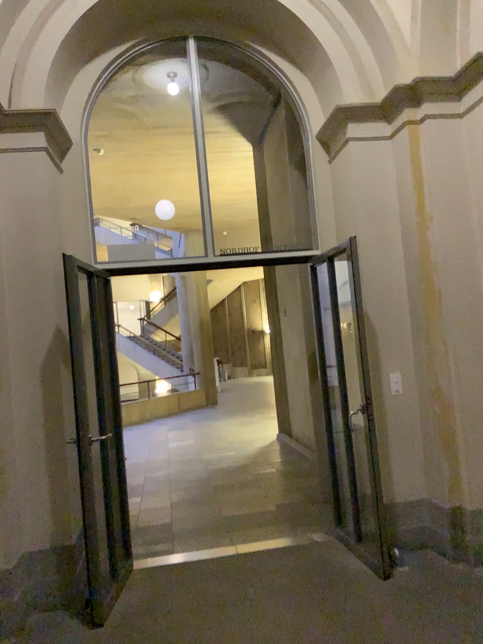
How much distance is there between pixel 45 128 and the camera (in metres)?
3.51

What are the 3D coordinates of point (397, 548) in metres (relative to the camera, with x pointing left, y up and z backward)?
(-1.07, -1.59, -3.65)

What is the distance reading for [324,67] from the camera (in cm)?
391

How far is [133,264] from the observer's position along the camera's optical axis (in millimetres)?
4027

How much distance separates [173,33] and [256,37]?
0.66 m

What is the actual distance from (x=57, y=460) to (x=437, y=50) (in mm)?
3639

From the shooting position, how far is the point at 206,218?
4.09 meters

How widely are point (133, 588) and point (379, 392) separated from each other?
2033 millimetres

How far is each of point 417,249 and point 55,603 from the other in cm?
320

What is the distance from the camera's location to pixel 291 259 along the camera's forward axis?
13.0 ft

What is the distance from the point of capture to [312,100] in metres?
4.20

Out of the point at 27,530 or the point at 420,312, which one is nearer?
the point at 27,530

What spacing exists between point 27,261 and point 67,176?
0.74 m

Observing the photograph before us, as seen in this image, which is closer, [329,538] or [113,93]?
[329,538]

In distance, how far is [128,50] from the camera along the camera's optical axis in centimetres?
413

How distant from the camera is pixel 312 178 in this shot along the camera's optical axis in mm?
4648

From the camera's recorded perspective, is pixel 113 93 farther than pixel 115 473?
Yes

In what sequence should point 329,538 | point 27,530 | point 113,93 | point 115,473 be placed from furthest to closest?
point 113,93, point 329,538, point 115,473, point 27,530

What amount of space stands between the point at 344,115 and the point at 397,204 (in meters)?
0.79

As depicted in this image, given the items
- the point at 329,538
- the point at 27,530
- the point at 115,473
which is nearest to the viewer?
the point at 27,530

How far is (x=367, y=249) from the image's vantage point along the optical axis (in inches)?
150

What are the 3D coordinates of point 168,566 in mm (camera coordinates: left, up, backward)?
(497, -1737, -3713)

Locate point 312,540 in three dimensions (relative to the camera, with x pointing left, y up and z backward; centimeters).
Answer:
(-52, -164, -389)
